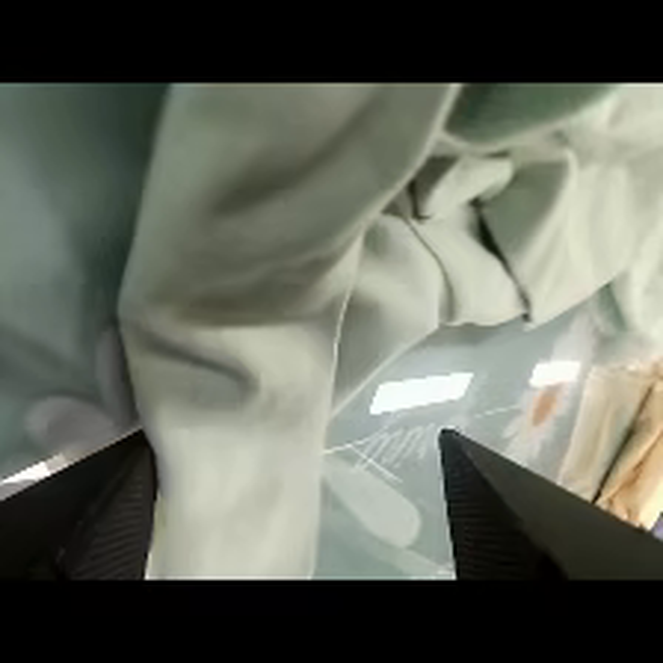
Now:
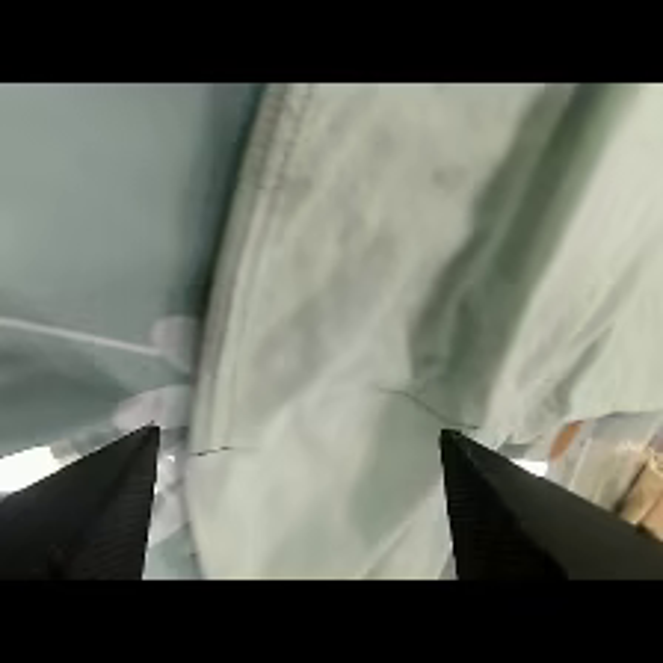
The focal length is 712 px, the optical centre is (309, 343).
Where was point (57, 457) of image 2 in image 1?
out of view
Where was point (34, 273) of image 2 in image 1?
out of view
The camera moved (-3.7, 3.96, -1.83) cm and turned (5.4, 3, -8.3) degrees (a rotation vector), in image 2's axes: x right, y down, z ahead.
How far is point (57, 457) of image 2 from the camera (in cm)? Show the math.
Match in image 1: out of view, so can't triangulate
Depth ≈ 16.6 cm
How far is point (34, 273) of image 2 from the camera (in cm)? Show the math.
Match in image 1: out of view, so can't triangulate
Depth ≈ 14.0 cm
